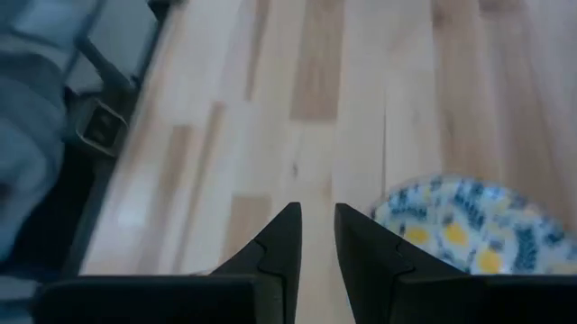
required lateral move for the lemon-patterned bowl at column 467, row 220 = right
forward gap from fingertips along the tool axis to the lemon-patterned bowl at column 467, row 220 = 7.3 centimeters
